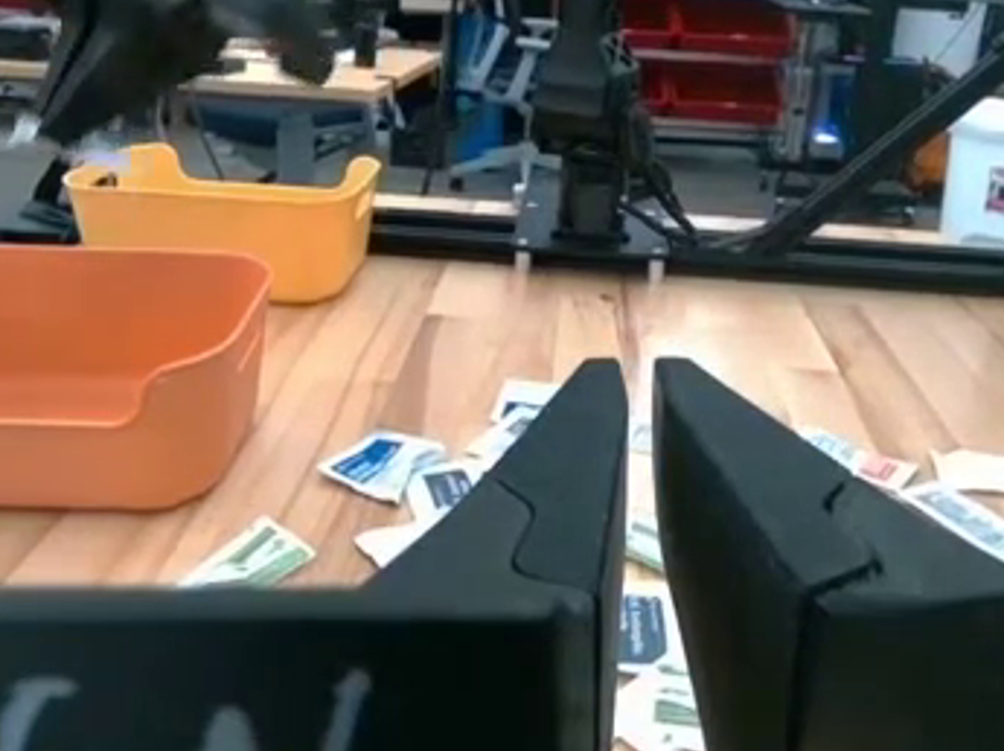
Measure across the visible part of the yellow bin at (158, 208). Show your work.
Physical size ≈ 19.2 cm
Edge pixels: (77, 212), (367, 233)
Apparent size = √((367 - 77)² + (233 - 212)²) = 291 px
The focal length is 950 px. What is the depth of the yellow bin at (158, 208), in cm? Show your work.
Distance = focal length · physical size / apparent size = 950 · 19.2 / 291 = 62.7 cm
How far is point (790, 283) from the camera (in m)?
0.765
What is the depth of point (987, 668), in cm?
4.0
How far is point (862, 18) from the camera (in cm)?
398.8
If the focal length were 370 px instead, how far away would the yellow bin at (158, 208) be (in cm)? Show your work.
Distance = focal length · physical size / apparent size = 370 · 19.2 / 291 = 24.4 cm
